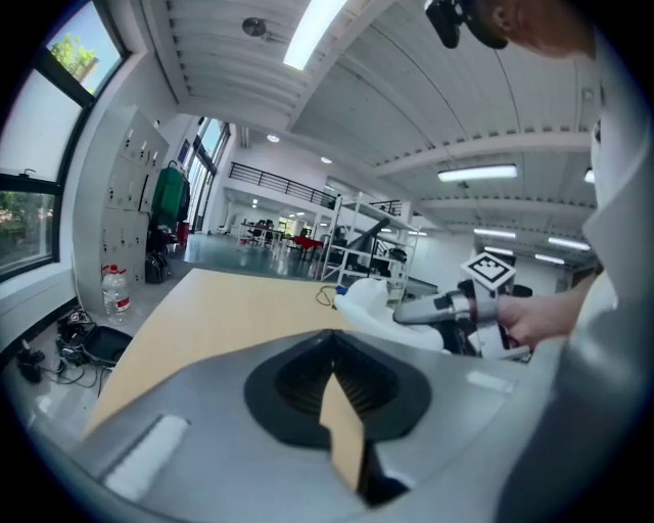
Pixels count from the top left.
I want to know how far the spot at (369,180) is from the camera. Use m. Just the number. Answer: 3.00
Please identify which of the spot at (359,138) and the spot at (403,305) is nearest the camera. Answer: spot at (403,305)
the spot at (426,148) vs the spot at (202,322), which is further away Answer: spot at (426,148)
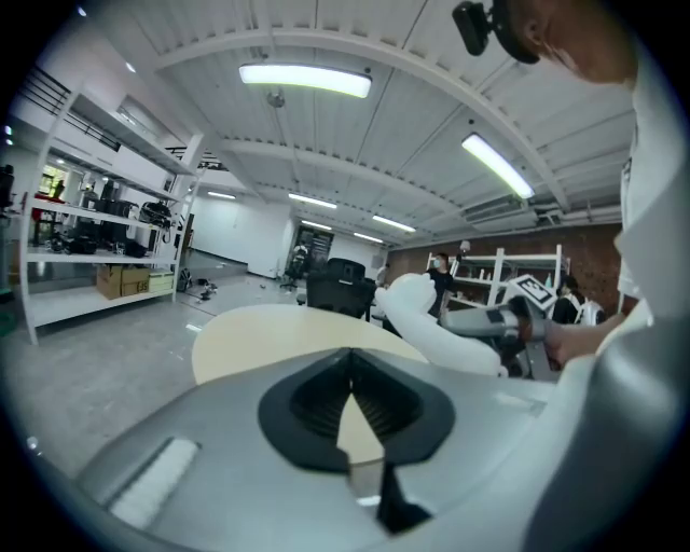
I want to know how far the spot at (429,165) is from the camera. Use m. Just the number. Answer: 2.04
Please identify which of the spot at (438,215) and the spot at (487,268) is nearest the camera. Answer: spot at (487,268)
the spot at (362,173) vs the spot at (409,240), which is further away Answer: spot at (409,240)
